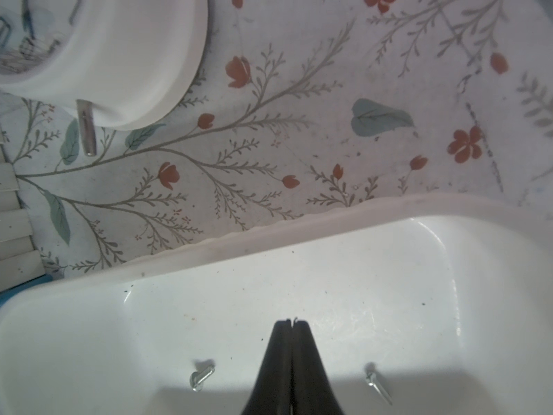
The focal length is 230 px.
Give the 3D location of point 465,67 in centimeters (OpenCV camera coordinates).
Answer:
(9.3, -6.4, 10.7)

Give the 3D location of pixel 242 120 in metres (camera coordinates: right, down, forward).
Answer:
(-0.020, -0.048, 0.138)

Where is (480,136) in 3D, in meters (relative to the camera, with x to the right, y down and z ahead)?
(0.103, -0.033, 0.110)

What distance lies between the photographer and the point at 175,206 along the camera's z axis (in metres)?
0.158

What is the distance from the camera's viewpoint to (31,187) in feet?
0.608

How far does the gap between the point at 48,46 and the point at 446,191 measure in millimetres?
191

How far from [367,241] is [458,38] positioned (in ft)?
0.341

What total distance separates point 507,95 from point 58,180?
281 millimetres

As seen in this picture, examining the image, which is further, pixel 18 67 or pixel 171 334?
pixel 171 334

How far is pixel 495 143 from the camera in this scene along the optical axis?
0.358 feet

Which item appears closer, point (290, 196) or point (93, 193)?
point (290, 196)

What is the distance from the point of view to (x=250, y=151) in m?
0.140

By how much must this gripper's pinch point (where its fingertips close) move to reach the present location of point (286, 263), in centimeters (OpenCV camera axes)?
(0.0, -1.7, 4.7)

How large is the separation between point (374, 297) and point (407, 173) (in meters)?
0.069

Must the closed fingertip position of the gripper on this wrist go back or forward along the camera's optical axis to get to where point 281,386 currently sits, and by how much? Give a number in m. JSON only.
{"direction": "back", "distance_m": 0.034}

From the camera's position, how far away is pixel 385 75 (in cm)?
11.6

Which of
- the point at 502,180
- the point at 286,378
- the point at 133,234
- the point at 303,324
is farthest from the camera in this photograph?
the point at 133,234

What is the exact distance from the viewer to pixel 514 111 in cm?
10.5

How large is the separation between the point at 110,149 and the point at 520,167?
24.1 centimetres

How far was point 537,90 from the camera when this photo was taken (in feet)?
0.332

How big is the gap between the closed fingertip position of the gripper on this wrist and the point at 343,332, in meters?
0.064

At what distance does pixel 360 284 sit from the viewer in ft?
0.443

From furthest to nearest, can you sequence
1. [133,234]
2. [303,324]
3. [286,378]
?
[133,234]
[303,324]
[286,378]

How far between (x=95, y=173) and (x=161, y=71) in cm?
9.5

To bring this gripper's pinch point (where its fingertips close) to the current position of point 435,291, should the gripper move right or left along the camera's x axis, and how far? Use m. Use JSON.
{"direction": "right", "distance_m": 0.083}

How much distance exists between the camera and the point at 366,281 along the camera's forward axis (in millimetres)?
134

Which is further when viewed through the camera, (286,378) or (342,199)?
(342,199)
